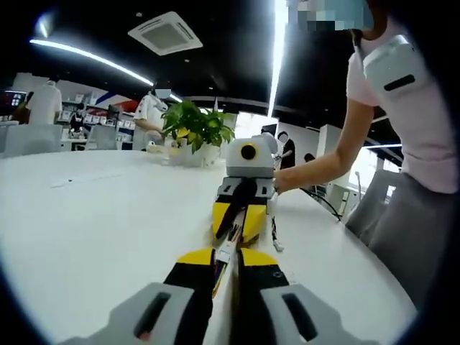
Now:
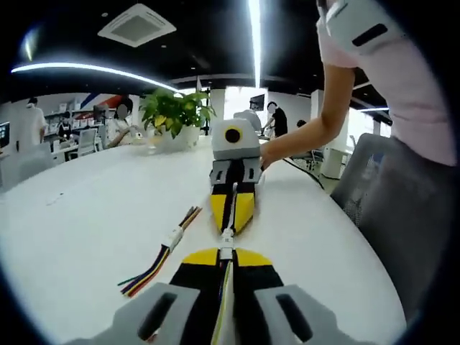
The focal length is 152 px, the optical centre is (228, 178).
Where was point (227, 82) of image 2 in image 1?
[241, 107]
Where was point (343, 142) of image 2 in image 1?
[346, 179]
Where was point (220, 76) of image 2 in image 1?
[235, 100]
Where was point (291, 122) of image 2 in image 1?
[299, 154]
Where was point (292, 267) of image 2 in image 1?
[330, 278]
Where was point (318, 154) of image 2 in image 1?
[321, 189]
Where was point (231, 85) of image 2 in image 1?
[243, 111]
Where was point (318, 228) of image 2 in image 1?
[340, 249]
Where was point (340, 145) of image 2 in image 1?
[343, 181]
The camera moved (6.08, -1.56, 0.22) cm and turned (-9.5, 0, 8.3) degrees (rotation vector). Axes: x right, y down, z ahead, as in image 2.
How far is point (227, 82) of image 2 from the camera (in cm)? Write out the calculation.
In image 1: (241, 107)
Lens distortion: too large to triangulate
Depth ≈ 486.2 cm
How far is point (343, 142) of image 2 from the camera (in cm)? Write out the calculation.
In image 1: (346, 179)
Lens distortion: too large to triangulate
Depth ≈ 363.8 cm
